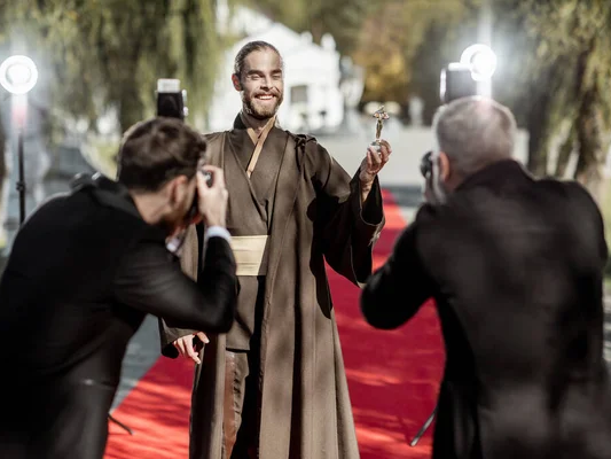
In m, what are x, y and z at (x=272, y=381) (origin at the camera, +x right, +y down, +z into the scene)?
(-0.14, 0.63, 4.24)

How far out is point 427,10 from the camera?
77631 mm

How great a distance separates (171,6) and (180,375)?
5632mm

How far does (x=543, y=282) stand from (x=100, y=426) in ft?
4.03

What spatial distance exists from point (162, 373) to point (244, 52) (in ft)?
12.4

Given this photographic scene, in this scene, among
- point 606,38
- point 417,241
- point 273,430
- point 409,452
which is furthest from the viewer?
point 606,38

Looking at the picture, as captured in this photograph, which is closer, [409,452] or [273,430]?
[273,430]

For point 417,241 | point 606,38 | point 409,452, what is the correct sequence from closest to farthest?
point 417,241 < point 409,452 < point 606,38

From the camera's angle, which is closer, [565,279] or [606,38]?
[565,279]

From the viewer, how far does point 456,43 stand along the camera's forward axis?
45.1 m

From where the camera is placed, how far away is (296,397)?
4.27 meters

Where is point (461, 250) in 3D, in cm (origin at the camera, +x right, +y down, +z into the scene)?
(40, 5, 260)

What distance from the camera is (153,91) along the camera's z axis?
40.2ft

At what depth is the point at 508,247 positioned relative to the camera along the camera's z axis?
2605 millimetres

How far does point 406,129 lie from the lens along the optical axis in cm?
6517

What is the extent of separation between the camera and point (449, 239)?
261 centimetres

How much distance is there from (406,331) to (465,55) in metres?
3.85

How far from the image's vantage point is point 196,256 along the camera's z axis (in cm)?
434

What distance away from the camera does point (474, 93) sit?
4.15 meters

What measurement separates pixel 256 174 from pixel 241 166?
7 cm

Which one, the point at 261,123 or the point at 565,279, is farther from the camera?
the point at 261,123

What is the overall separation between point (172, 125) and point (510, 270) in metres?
0.98

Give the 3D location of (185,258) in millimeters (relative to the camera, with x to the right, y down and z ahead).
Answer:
(-505, 123, 4301)
